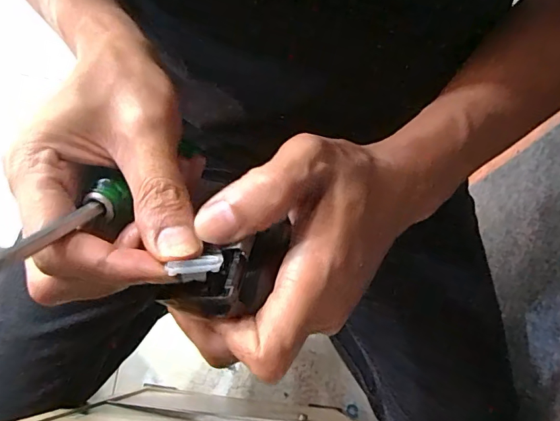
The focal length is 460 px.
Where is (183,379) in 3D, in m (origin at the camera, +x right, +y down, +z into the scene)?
(-0.204, 0.354, 0.946)

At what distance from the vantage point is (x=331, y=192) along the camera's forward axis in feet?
0.662

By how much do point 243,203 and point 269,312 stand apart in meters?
0.044

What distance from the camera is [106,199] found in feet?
0.631

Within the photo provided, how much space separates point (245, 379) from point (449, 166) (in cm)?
82.3

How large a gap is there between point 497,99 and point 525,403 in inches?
16.83

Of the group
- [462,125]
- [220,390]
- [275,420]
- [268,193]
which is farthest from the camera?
[220,390]

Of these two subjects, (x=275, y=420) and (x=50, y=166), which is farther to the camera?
(x=275, y=420)

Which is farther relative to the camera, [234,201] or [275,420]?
[275,420]

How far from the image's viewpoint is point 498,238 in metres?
0.664

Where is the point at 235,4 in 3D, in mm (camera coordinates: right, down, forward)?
(-28, -127, 286)

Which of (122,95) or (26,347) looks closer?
(122,95)

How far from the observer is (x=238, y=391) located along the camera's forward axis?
3.176ft

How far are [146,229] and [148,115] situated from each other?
5.1 cm

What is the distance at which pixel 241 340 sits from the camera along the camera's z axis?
0.180 metres

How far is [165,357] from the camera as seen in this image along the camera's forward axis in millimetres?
964

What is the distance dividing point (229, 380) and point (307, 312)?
0.864 meters

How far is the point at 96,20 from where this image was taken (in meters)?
0.240

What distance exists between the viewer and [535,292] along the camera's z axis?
0.567 meters

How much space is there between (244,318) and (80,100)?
4.62 inches

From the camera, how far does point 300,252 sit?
190 mm

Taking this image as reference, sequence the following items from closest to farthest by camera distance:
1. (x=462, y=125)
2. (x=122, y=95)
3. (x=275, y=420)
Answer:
(x=122, y=95), (x=462, y=125), (x=275, y=420)

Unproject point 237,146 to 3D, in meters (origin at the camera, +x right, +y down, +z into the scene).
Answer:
(-0.030, -0.045, 0.320)
